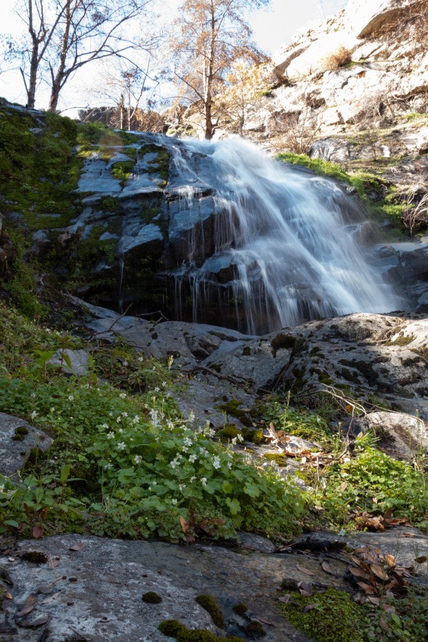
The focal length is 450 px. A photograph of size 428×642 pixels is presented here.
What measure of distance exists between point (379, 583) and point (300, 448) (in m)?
2.20

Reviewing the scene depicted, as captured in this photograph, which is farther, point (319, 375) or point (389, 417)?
point (319, 375)

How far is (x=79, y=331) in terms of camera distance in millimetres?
7836

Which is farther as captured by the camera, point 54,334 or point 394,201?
point 394,201

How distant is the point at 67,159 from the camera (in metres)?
12.8

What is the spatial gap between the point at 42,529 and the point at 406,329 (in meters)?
5.61

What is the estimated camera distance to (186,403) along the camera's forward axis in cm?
504

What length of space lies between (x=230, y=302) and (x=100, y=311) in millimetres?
2858

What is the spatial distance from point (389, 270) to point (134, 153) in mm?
8183

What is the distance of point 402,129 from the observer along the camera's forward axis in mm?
19688

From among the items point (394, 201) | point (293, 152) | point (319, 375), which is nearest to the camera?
point (319, 375)

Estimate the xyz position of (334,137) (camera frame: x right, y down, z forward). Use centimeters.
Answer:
(559, -849, 2100)

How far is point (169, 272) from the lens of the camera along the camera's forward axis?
10531 millimetres

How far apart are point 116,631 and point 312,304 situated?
919 cm

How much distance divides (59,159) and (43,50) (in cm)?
779

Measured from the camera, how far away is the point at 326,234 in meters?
13.0

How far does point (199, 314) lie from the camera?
10.2 meters

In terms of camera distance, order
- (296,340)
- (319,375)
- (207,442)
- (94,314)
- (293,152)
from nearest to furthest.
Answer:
1. (207,442)
2. (319,375)
3. (296,340)
4. (94,314)
5. (293,152)

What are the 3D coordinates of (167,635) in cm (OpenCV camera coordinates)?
(-16, 105, 151)

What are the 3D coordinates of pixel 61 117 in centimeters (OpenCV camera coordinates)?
(-471, -627, 1397)

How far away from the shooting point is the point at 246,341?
26.4 ft

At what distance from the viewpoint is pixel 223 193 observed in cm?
1216

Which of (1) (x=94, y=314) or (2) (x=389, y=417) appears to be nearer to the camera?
(2) (x=389, y=417)
